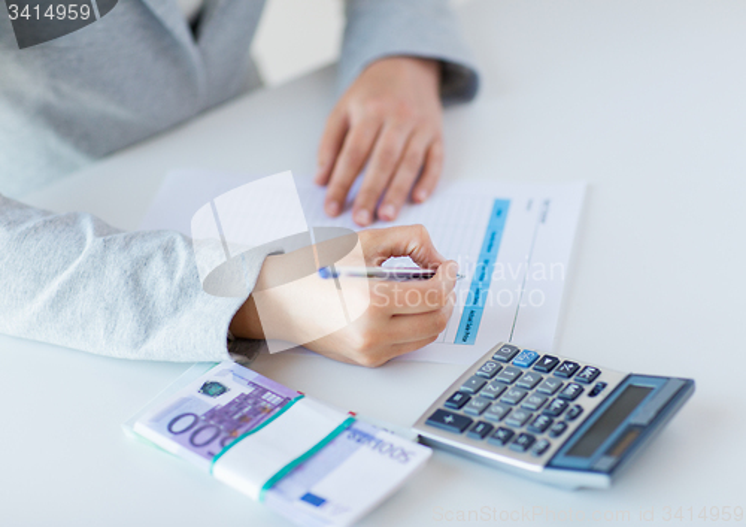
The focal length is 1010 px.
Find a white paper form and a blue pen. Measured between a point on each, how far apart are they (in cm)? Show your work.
White paper form: at (463, 233), depth ≈ 82.2 cm
Blue pen: at (381, 272), depth ≈ 69.2 cm
Gap across the image ≈ 7.5 cm
Depth gap = 82.2 - 69.2 = 13.0 cm
Distance = √(gap across the image² + depth gap²) = √(7.5² + 13.0²) = 15.0 cm
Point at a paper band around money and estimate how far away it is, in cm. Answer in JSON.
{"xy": [278, 445], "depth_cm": 59.9}
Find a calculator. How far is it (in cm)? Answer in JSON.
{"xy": [552, 415], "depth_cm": 60.0}
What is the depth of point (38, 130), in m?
0.96
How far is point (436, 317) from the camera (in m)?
0.69
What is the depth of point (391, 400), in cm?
66.3
